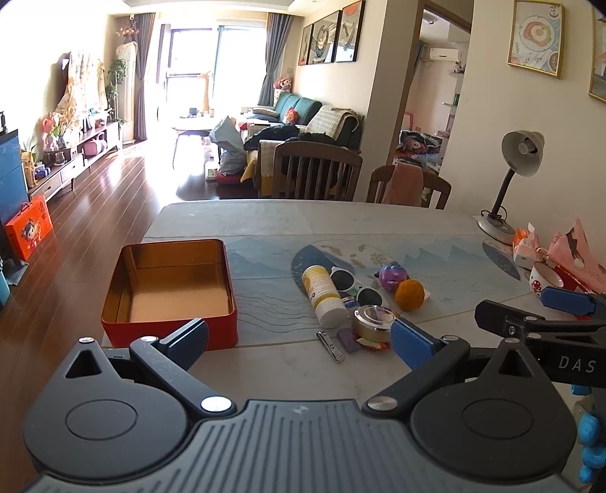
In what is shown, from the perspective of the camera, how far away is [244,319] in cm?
41.7

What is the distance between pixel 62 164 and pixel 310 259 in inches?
116.57

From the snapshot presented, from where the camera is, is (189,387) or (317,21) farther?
(317,21)

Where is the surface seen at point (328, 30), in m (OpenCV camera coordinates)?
(0.348, -2.657, 2.617)

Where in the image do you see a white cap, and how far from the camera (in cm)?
(331, 313), 40.2 cm

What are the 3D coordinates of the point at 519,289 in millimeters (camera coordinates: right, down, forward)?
(587, 95, 582)

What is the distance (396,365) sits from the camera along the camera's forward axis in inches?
14.77

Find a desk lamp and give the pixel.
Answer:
[502,194]

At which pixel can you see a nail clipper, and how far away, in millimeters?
(330, 346), 389 millimeters

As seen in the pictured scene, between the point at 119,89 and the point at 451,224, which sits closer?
the point at 451,224

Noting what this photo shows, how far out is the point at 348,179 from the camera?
1461 millimetres

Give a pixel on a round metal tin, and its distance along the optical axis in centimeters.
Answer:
(373, 322), 39.1 centimeters

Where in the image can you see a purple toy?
[394, 276]

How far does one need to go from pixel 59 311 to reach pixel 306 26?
4.60 metres

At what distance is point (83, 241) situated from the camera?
66.16 inches

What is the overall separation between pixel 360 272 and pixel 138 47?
16.480 ft

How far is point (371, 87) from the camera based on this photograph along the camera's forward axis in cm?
200.8

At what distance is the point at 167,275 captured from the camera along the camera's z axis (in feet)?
1.52

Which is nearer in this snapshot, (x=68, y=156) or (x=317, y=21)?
(x=68, y=156)

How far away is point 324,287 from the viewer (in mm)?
436

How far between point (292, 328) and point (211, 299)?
13.8 centimetres

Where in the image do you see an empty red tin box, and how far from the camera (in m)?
(171,292), 0.433 m

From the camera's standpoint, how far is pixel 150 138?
4.09 meters
